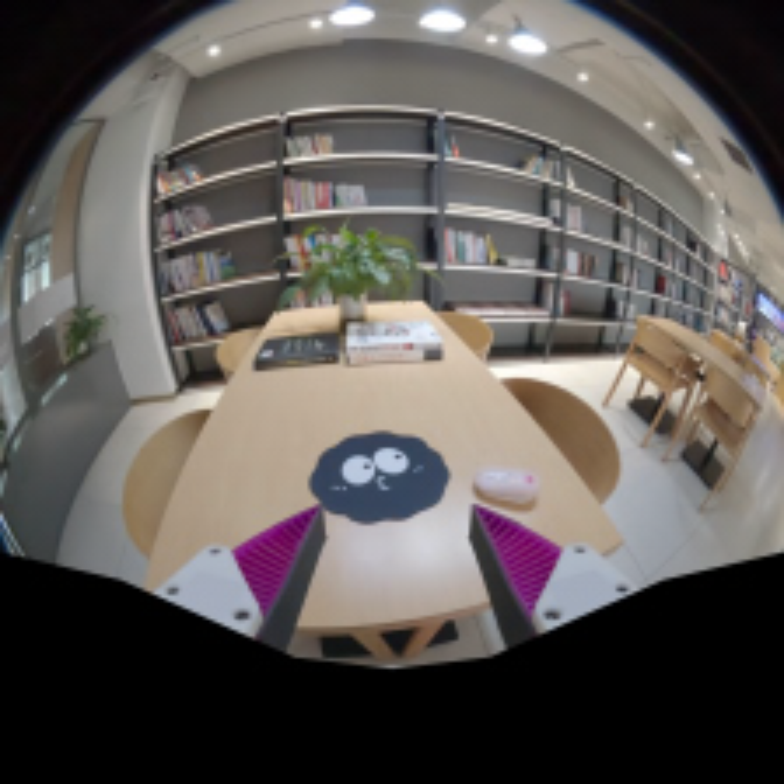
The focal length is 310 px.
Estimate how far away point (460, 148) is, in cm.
183.7
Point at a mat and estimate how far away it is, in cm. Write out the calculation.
Position in the image: (376, 477)
Opposite edges: (309, 486), (445, 469)
Span in the image = sqrt((445 - 309)^2 + (486 - 469)^2) = 137 px
Actual span ≈ 21.9 cm
Distance = focal length * actual span / span in the image = 310 * 21.9 / 137 = 49.6 cm
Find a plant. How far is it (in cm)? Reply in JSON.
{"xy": [355, 260], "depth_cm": 90.2}
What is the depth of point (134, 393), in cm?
204.3
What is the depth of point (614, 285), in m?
2.339
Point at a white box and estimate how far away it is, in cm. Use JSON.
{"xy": [393, 344], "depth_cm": 82.8}
